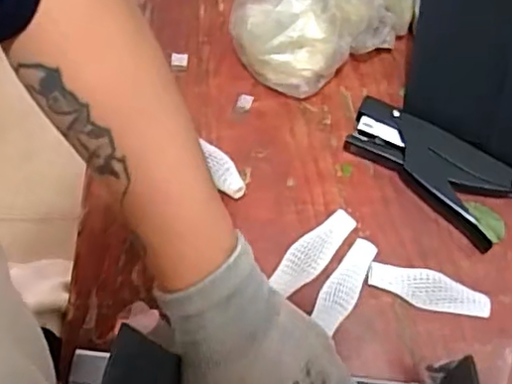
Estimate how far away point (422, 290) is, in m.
0.464
